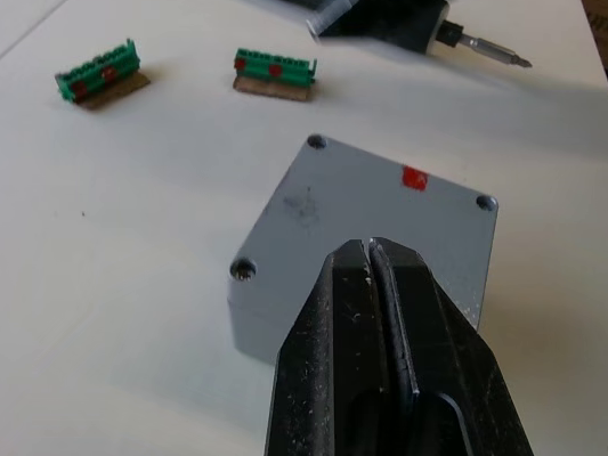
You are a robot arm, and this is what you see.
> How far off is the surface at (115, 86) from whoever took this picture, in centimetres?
Looks like 25.0 cm.
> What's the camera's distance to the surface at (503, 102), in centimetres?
About 28.2 cm.
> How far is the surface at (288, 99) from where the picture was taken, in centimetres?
Approximately 26.1 cm.
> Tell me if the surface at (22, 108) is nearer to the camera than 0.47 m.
yes
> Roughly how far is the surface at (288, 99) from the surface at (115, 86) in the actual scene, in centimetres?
Just about 9.5 cm.
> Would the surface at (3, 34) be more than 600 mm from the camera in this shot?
no
